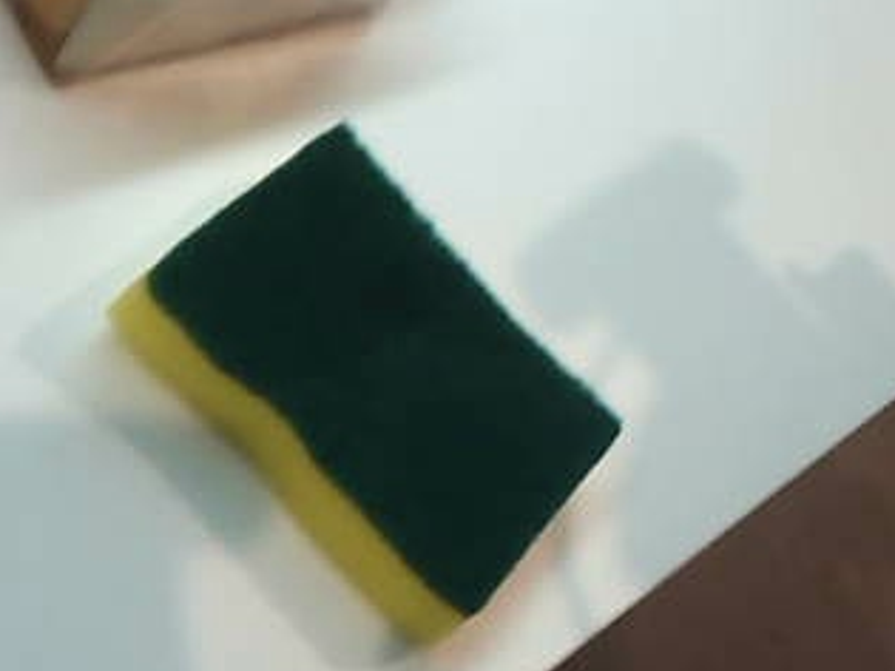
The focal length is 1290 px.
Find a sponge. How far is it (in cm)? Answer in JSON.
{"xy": [331, 334], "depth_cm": 28.5}
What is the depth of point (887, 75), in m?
0.482
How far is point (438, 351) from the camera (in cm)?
29.8
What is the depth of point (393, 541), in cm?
27.3
